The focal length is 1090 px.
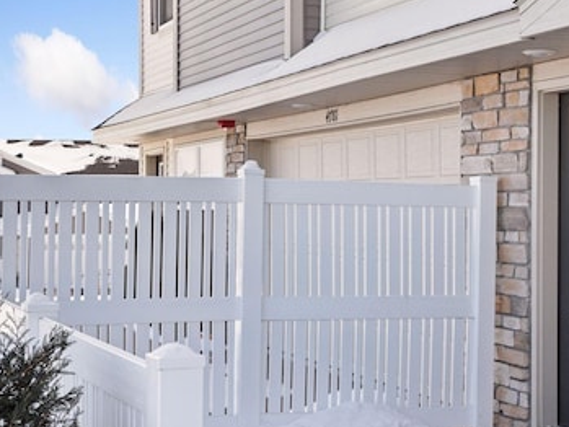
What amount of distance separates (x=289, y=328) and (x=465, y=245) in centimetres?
138

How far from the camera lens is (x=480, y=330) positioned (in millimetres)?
7577

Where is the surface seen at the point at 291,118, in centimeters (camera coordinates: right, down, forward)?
(7, -98, 1117)

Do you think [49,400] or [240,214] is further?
[240,214]

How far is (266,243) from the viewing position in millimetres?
7682

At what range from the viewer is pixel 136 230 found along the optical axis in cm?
707

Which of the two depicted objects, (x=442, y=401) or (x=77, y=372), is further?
(x=442, y=401)

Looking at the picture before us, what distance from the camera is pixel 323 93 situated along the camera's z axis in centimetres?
931

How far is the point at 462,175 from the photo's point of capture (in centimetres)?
816

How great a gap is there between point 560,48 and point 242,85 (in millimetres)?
4500

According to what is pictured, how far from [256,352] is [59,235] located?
4.89 feet

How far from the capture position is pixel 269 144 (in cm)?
1219

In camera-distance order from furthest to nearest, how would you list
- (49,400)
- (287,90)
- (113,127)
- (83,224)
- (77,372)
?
(113,127) → (287,90) → (83,224) → (77,372) → (49,400)

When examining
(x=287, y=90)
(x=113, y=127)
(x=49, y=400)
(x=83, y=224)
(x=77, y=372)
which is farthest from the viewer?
(x=113, y=127)

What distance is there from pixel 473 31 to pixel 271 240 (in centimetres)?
188

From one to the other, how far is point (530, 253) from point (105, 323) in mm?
2872

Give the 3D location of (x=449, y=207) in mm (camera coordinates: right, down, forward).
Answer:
(1148, -40, 7574)

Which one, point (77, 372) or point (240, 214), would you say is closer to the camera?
point (77, 372)

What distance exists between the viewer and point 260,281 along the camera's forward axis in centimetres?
726

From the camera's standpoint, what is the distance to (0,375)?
3.53 metres

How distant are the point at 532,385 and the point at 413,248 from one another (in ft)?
4.04

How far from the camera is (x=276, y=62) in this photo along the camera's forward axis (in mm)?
10669

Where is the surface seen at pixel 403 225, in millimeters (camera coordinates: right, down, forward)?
(820, 84, 7489)
